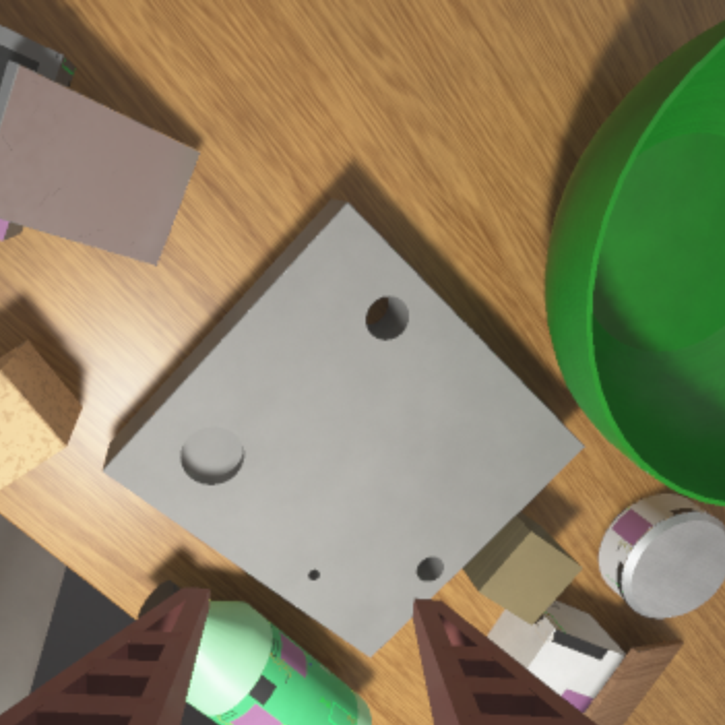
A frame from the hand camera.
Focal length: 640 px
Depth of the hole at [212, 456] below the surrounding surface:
0.010 m
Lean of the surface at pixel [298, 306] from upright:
90°
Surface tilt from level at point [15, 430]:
0°
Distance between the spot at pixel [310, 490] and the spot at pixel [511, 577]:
0.141 m
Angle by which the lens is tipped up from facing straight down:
23°
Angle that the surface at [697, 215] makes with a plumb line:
90°
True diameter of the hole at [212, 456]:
0.035 m
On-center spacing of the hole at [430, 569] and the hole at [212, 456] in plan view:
0.158 m
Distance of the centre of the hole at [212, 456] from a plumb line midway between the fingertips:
0.073 m
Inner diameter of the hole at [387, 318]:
0.024 m
